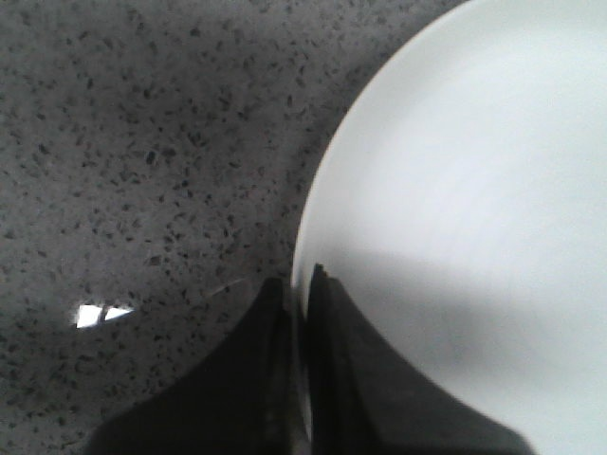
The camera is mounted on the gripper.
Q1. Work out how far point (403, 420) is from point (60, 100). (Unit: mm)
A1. Just about 119 mm.

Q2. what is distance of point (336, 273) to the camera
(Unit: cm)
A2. 14.1 cm.

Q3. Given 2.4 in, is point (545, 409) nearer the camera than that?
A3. Nope.

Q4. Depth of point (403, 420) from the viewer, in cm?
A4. The depth is 6.2 cm.

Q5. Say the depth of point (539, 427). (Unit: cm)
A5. Point (539, 427) sits about 14.6 cm away.

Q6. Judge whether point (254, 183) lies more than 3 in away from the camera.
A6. Yep.

